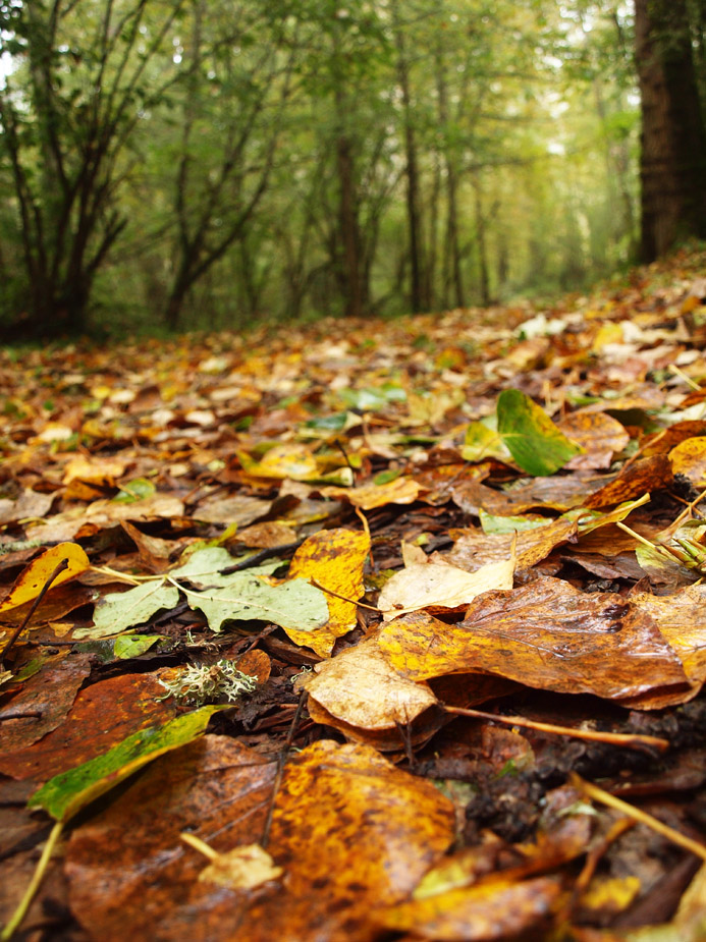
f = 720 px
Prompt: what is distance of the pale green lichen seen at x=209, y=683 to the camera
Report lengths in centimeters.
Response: Approximately 17.7 centimeters.

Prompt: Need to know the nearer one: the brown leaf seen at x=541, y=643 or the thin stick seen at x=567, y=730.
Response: The thin stick.

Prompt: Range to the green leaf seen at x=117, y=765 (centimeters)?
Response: Approximately 14.9 centimeters.

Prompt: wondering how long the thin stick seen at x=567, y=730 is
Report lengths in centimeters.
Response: Approximately 4.4 centimeters.

